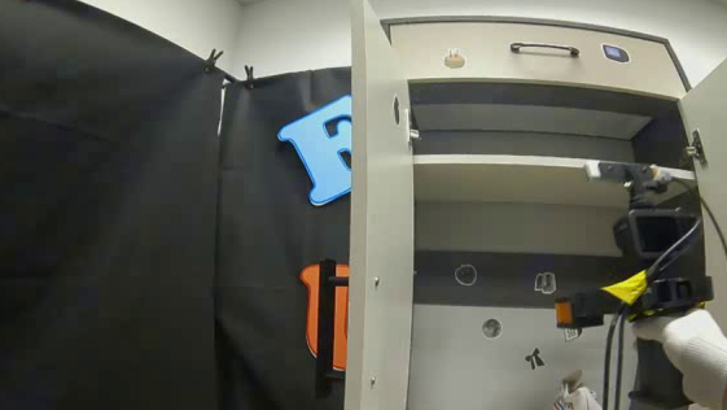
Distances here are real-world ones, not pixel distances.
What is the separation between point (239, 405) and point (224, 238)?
49.3 cm

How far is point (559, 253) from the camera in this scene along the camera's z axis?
713 millimetres

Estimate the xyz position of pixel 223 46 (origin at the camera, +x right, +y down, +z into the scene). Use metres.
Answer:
(-0.588, -0.849, 1.681)

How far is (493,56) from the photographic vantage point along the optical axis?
61.9 cm

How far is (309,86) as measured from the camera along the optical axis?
111.7cm

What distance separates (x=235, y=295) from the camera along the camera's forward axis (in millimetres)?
971

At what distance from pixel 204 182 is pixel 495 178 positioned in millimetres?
703

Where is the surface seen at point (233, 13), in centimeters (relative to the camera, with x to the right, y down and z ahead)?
(-58.0, -110.7, 177.4)

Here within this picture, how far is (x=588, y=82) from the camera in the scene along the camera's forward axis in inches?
22.76

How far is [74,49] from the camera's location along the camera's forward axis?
0.70m

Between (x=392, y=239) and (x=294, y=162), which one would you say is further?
(x=294, y=162)

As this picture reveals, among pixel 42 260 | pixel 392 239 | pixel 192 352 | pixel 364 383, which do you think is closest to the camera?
pixel 364 383

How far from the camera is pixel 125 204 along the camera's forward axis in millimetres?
781

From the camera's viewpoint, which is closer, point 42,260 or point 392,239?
point 392,239

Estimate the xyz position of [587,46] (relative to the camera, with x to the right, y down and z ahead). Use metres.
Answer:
(0.385, -0.339, 0.599)

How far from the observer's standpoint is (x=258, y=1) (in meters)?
1.65

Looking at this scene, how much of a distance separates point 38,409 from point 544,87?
1080 millimetres

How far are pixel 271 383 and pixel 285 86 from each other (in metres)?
0.92

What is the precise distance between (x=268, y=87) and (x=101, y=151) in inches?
21.20

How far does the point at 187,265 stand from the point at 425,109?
64.0 centimetres

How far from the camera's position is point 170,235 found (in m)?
0.86

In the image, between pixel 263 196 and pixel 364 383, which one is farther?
pixel 263 196

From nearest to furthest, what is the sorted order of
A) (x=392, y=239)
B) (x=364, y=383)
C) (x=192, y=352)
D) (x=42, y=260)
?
(x=364, y=383), (x=392, y=239), (x=42, y=260), (x=192, y=352)
